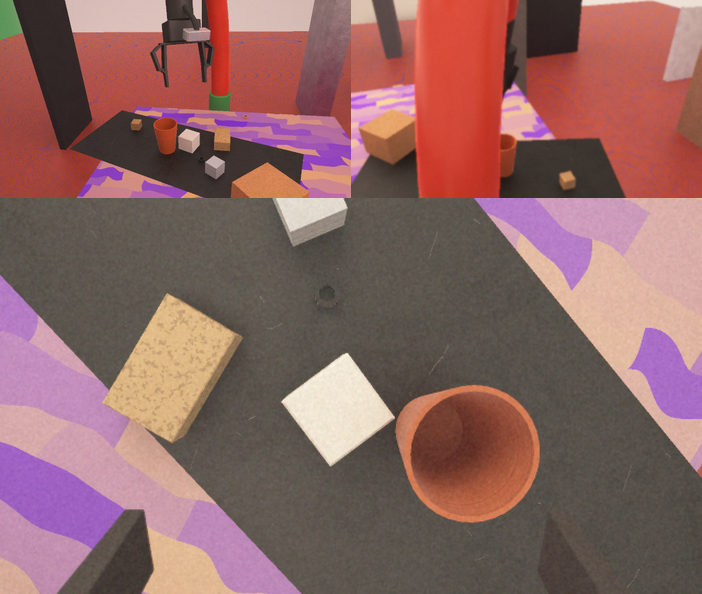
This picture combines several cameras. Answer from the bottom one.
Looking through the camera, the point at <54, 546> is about 32.9 centimetres away.
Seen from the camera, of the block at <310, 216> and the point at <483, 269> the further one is the point at <483, 269>.
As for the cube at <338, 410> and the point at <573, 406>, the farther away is the point at <573, 406>.
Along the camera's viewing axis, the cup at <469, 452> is 32.3 centimetres out.
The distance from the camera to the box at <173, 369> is 29.6 centimetres.
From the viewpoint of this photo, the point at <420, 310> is 33.6 centimetres away.
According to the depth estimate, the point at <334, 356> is 33.4 centimetres from the camera.
